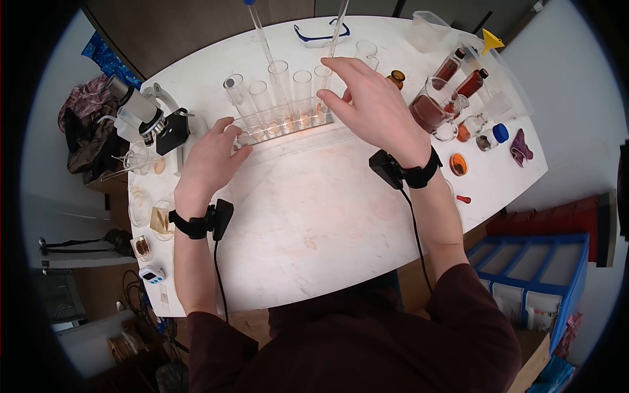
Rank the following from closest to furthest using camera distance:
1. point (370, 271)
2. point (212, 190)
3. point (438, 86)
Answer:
point (212, 190) → point (370, 271) → point (438, 86)

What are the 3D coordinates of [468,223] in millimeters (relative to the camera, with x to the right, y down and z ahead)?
(363, 83, 419)

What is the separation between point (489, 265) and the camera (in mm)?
833

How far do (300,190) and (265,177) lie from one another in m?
0.08

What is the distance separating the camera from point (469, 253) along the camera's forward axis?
1158 mm

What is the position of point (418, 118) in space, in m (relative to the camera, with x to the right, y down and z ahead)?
(0.203, -0.161, 0.396)

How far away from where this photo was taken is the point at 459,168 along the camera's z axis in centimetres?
43.0

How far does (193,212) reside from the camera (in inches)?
9.44

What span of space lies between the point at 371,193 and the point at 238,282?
0.34 metres

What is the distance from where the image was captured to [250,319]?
1.03m

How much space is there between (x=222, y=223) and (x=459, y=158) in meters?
0.56

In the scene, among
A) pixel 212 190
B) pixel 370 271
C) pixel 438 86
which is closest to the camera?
pixel 212 190

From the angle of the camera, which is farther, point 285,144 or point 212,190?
point 285,144

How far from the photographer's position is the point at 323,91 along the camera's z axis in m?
0.26

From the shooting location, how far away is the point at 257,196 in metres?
0.39

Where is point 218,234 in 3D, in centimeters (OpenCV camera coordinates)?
(-18.8, 7.4, 30.5)

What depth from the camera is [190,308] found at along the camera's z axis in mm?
255

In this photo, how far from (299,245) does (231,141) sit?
0.23 metres

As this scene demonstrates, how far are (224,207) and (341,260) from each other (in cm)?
24.2

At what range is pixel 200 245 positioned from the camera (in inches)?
10.93

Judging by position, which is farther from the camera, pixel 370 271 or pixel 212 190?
pixel 370 271

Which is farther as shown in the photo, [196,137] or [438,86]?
[438,86]

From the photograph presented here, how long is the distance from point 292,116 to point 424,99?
287mm
